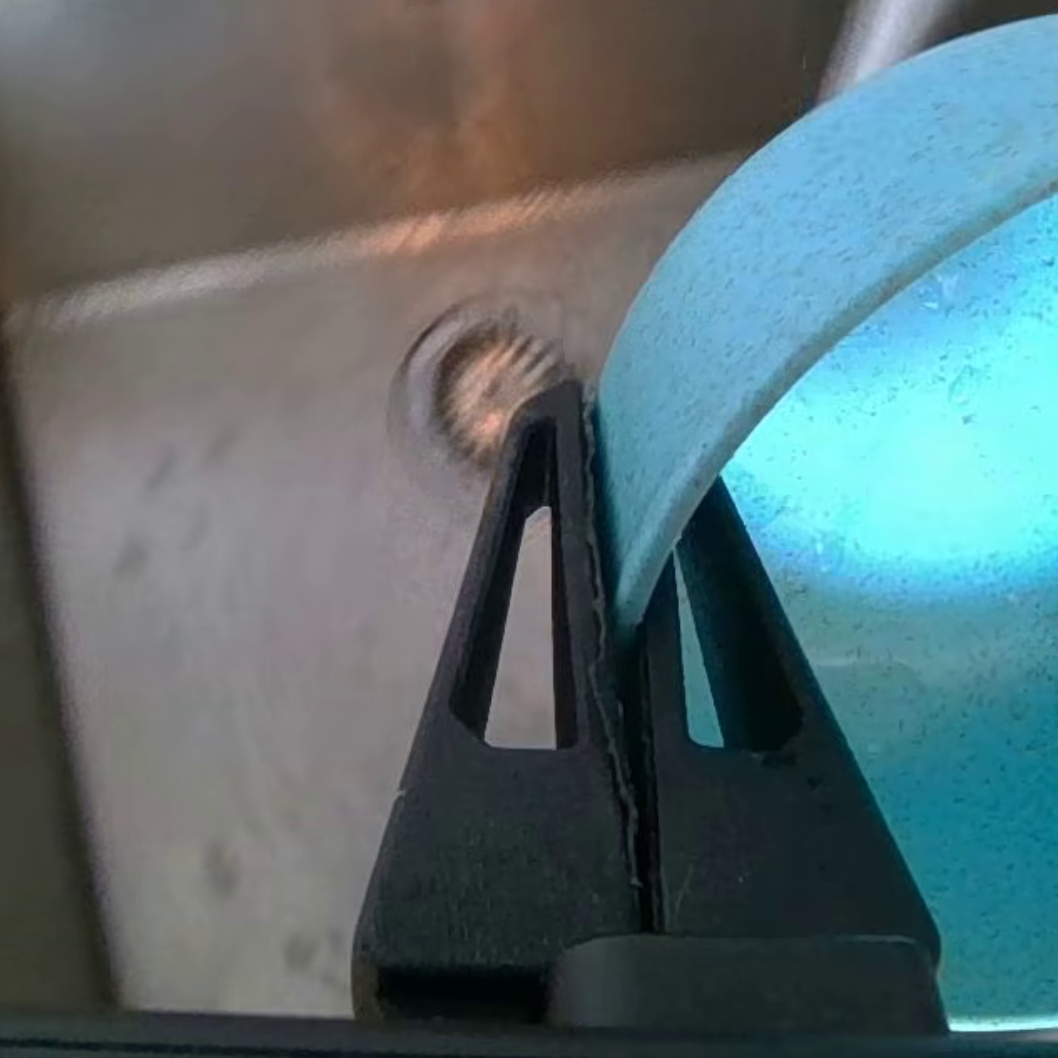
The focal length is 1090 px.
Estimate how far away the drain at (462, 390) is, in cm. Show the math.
Physical size ~ 7.5 cm
Edge pixels: (426, 432), (521, 324)
Apparent size = sqrt((521 - 426)**2 + (432 - 324)**2) = 144 px
Depth = focal length * physical size / apparent size = 1090 * 7.5 / 144 = 56.8 cm
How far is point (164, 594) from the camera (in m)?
0.502
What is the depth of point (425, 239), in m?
0.560
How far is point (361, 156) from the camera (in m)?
0.492
